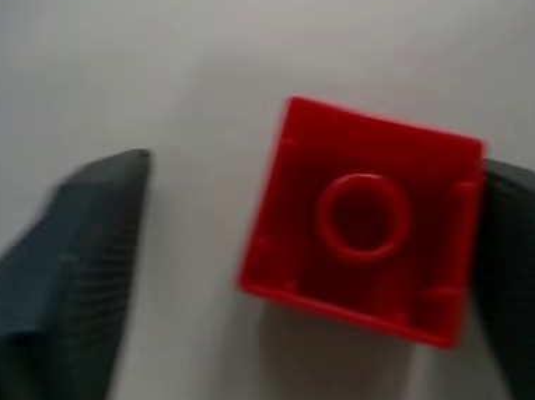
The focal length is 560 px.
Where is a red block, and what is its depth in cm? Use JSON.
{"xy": [363, 235], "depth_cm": 9.5}
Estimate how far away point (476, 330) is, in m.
0.095
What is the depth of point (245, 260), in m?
0.082
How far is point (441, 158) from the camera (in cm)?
8.6
